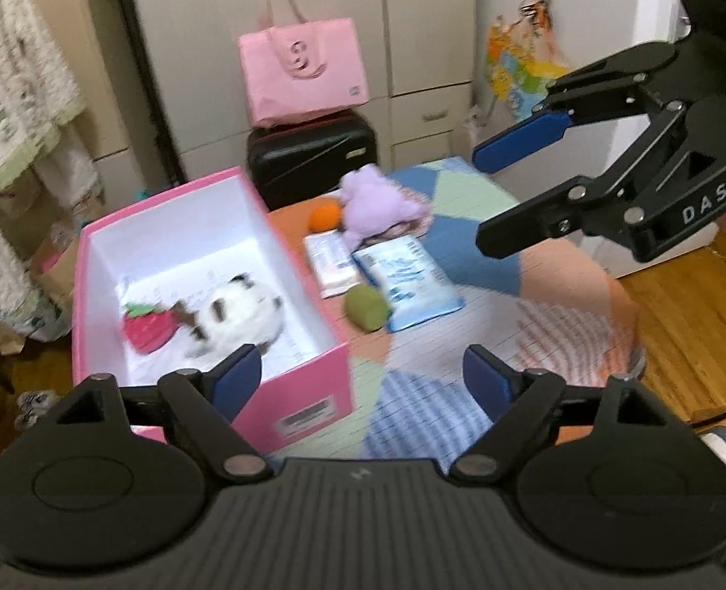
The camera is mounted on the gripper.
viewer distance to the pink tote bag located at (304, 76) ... 36in
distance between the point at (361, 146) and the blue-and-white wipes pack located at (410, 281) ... 28in
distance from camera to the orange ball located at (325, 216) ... 19in
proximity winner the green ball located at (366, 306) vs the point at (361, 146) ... The green ball located at (366, 306)
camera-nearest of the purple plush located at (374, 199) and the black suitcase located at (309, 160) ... The purple plush
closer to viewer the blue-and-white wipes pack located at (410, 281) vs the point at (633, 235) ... The point at (633, 235)
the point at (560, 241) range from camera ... 18in
